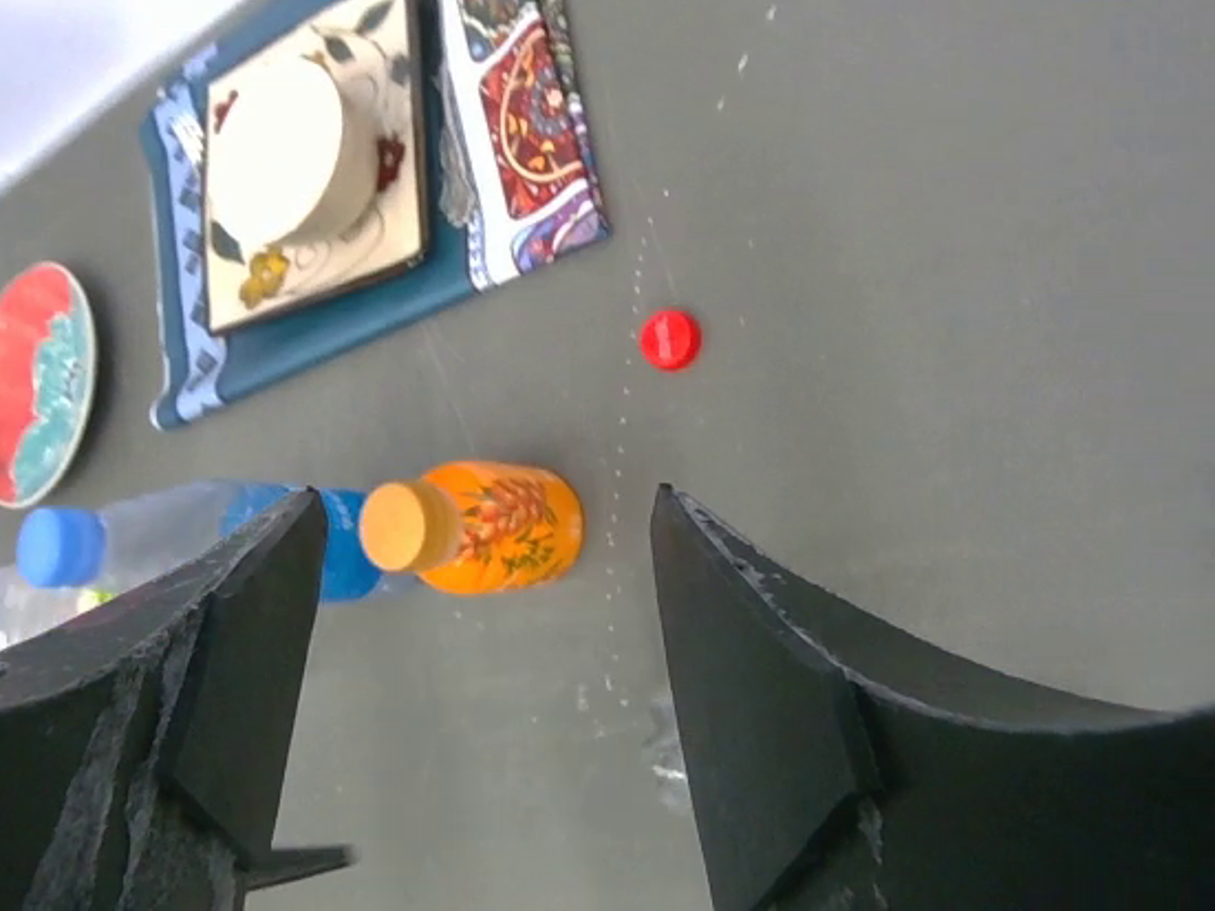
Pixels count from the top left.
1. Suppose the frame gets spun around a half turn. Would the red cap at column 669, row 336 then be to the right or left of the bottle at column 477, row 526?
Left
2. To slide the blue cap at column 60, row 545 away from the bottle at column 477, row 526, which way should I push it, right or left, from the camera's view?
Left
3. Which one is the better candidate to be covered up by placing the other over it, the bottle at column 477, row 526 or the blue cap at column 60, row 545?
The blue cap
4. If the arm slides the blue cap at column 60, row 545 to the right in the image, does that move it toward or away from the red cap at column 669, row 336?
Toward
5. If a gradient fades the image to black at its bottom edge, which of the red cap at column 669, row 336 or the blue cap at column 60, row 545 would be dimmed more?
The blue cap
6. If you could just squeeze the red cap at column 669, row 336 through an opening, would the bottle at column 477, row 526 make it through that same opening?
No
